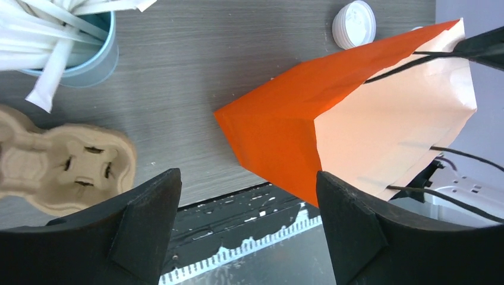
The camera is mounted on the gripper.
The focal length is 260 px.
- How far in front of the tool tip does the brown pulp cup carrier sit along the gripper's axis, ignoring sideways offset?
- 10cm
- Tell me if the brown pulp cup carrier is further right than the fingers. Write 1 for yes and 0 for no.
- 0
